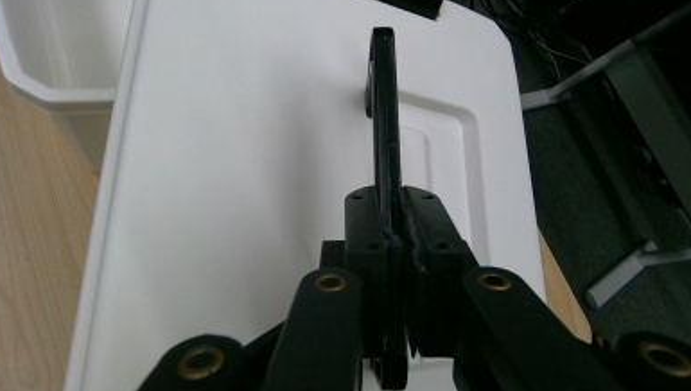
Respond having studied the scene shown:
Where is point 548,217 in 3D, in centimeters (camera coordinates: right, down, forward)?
(76.0, 8.4, 143.4)

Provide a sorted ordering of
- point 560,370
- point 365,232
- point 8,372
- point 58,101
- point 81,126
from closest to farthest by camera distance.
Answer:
point 560,370 → point 365,232 → point 58,101 → point 81,126 → point 8,372

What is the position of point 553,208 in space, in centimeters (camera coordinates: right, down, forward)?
(79.5, 5.1, 146.1)

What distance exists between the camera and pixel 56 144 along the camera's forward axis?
0.295m

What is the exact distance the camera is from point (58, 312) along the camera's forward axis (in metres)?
0.265

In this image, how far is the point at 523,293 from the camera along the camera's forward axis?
0.215 ft

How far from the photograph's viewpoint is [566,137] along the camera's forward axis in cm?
162.8

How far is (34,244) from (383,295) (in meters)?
0.294

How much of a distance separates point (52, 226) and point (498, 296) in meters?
0.315

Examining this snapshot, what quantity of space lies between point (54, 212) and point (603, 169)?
1931 millimetres

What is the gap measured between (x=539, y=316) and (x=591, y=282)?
1658 millimetres

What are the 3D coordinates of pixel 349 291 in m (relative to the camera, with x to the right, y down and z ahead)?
(0.001, 0.017, 0.068)

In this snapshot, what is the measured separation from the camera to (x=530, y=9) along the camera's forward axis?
1623 millimetres

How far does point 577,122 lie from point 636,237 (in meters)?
0.549

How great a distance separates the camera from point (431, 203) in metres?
0.095

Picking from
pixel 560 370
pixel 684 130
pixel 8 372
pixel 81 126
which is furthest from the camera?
pixel 684 130

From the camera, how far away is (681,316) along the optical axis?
157.9cm

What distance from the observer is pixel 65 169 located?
0.293 metres

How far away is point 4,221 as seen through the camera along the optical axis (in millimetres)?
270

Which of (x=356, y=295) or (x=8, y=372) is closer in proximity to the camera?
(x=356, y=295)

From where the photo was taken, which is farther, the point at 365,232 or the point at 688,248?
the point at 688,248

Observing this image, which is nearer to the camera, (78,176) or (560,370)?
(560,370)

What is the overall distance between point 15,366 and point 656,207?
2.214 m
